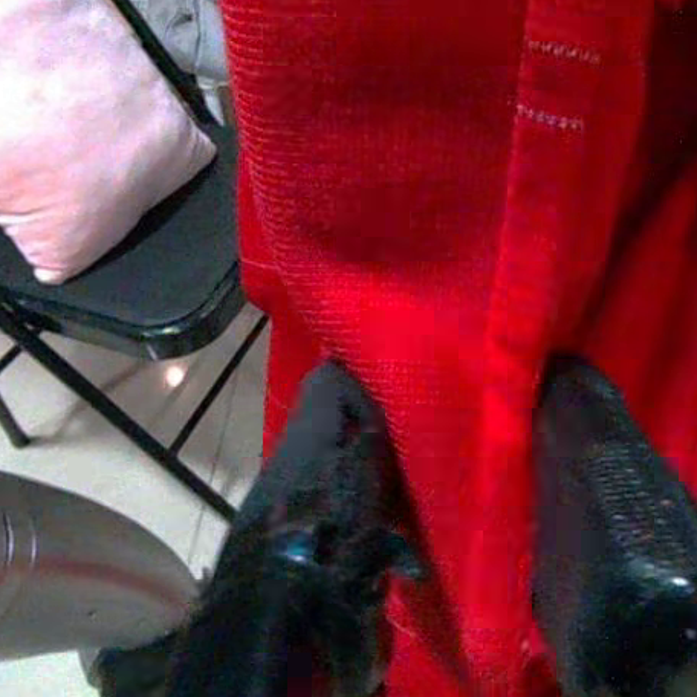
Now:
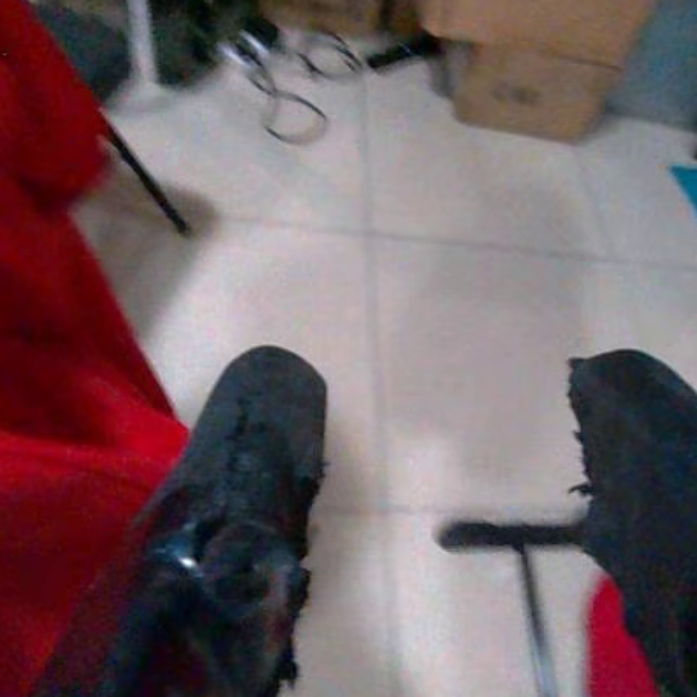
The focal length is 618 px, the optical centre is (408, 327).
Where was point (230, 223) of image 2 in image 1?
hidden
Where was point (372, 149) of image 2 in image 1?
hidden
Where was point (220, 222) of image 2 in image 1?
hidden
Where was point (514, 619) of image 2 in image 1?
out of view
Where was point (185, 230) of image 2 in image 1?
hidden
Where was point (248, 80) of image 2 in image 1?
hidden
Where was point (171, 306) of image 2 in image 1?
hidden
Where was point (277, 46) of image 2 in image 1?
hidden
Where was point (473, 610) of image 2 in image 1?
out of view
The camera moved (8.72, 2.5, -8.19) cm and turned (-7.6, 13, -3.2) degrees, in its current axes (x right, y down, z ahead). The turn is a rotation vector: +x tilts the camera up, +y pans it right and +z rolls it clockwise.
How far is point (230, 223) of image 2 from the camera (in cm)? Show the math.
Same point in image 1: hidden, so can't triangulate
Estimated depth ~ 108.6 cm
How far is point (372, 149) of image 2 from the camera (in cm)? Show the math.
Same point in image 1: hidden, so can't triangulate
Estimated depth ~ 125.4 cm
